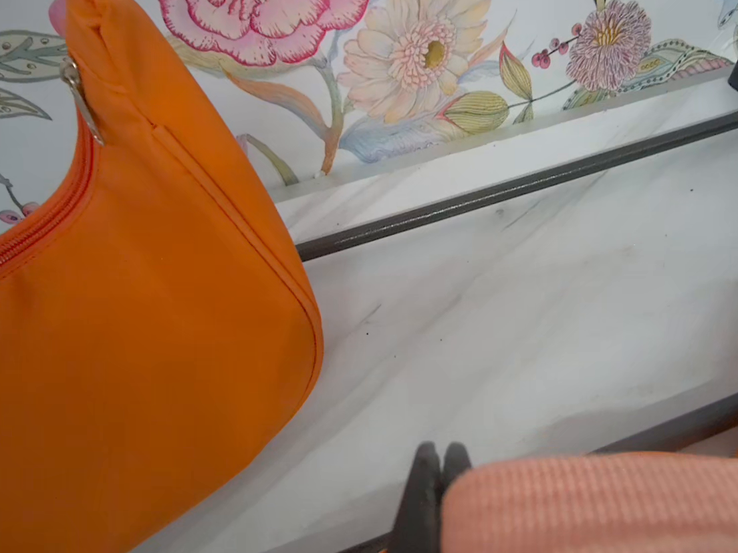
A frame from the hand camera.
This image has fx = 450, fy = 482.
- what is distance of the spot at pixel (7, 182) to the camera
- 15.5 inches.
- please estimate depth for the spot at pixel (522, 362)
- 10.6 inches.
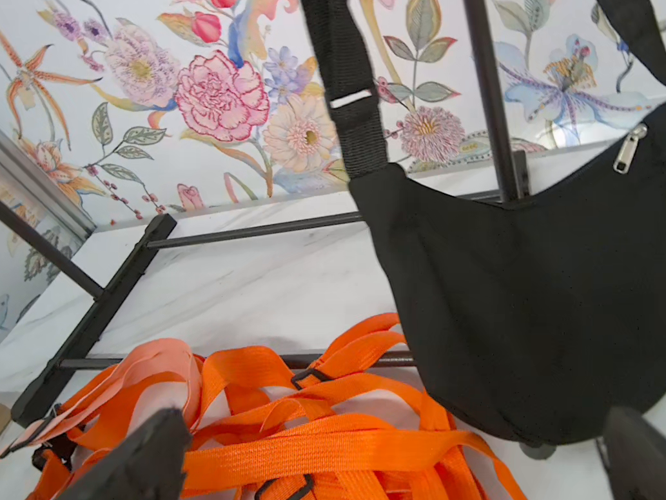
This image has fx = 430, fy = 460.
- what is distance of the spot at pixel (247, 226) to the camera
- 26.5 inches.
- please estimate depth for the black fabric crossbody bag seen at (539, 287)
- 12.4 inches.
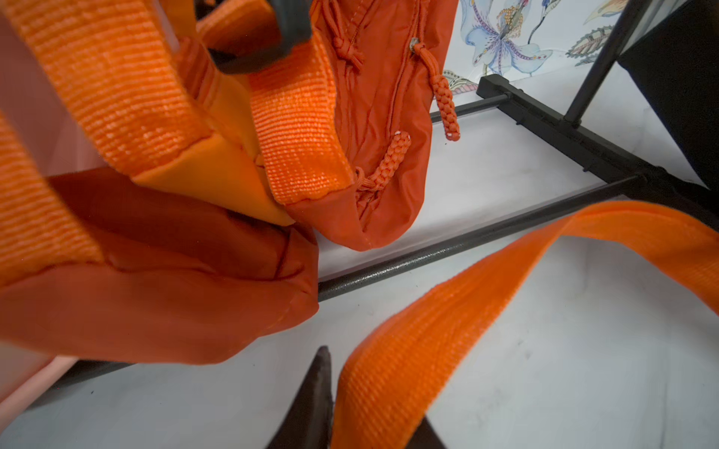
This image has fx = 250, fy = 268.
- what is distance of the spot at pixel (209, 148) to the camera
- 2.6 inches.
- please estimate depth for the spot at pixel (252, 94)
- 2.8 inches.
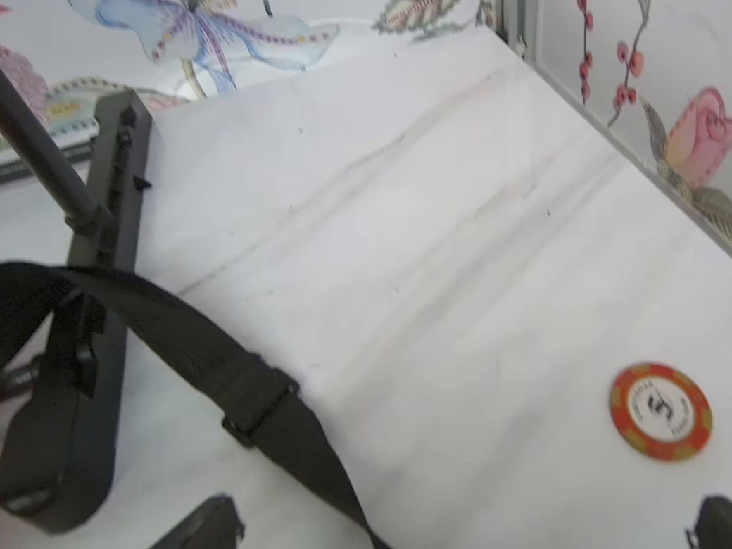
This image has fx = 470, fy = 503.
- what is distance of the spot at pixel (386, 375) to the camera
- 8.8 inches.
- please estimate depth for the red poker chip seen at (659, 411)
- 7.0 inches.
